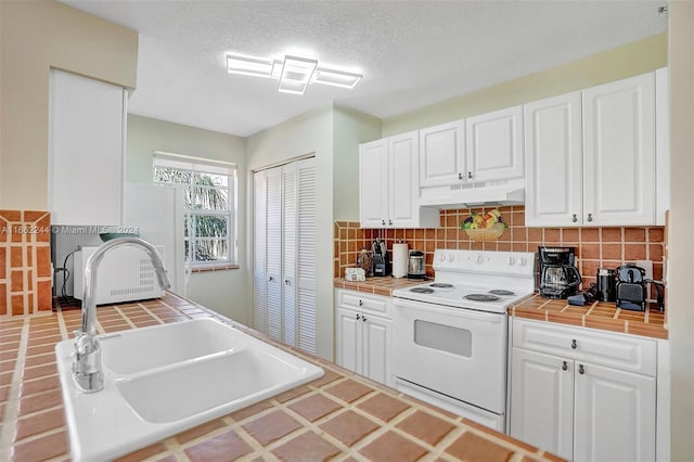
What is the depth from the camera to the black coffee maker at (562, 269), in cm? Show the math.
Edges: (560, 246), (560, 298)
True size across the line of sight: about 32.2 cm
Size in the image = 298 - 246 = 52 px
Focal length: about 340 px
Distance = focal length * true size / size in the image = 340 * 32.2 / 52 = 210.5 cm
